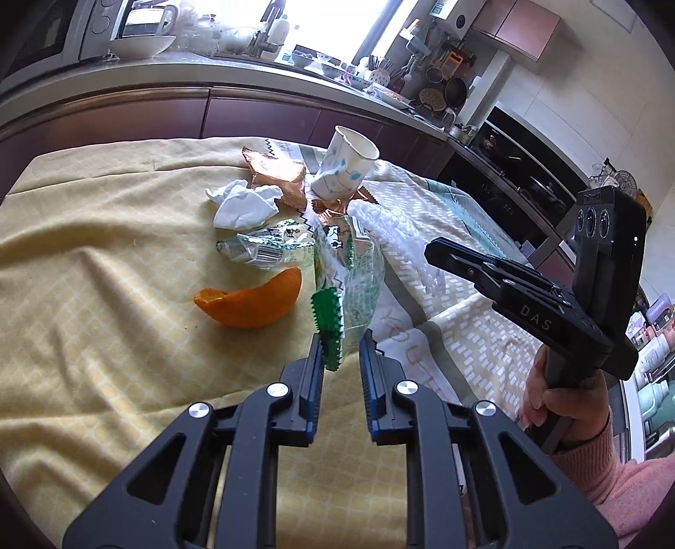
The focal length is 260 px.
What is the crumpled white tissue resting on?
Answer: The crumpled white tissue is on the table covered with a yellowish cloth.
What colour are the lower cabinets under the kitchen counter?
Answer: The lower cabinets are purple.
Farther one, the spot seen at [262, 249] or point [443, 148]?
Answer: Point [443, 148].
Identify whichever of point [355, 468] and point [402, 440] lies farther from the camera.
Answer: Point [355, 468].
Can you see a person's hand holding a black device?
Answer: Yes, a hand on the right is holding a black device.
